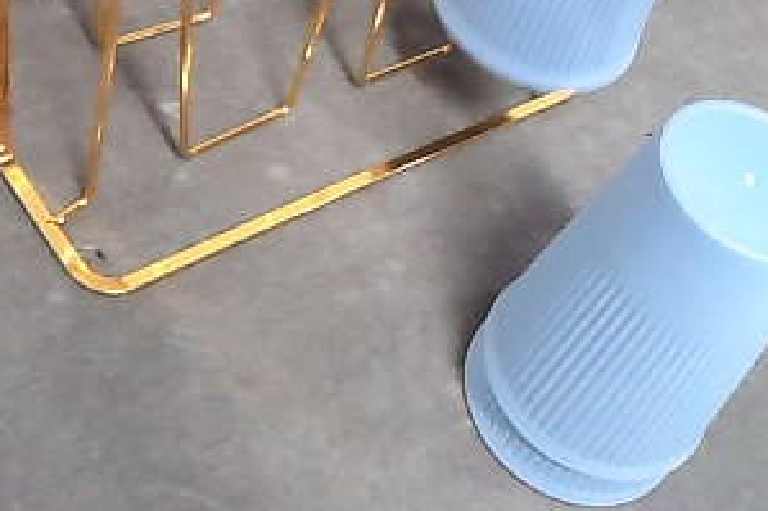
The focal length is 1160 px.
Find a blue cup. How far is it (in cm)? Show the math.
Location: (604, 360)
Opposite edges: (571, 221), (738, 381)
Apparent size = √((738 - 571)² + (381 - 221)²) = 231 px
Physical size ≈ 6.9 cm
Distance from the camera = focal length · physical size / apparent size = 1160 · 6.9 / 231 = 34.6 cm
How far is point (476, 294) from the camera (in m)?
0.42
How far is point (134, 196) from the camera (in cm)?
39.5
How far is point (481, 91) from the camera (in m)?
0.48
